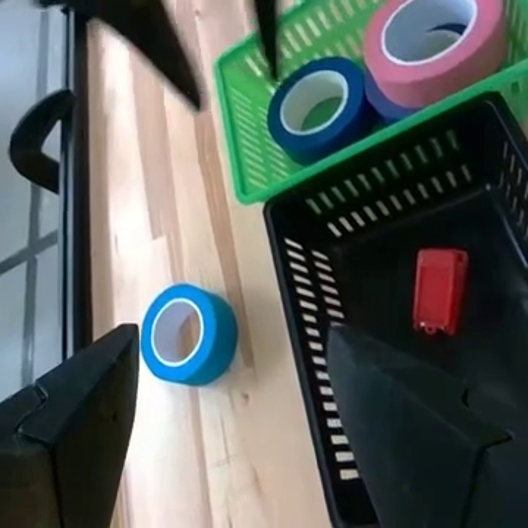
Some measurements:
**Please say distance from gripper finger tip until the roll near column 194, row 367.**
174 millimetres

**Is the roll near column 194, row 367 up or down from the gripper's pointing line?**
down

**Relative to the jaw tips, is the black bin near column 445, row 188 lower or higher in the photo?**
higher

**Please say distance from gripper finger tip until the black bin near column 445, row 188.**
176 millimetres

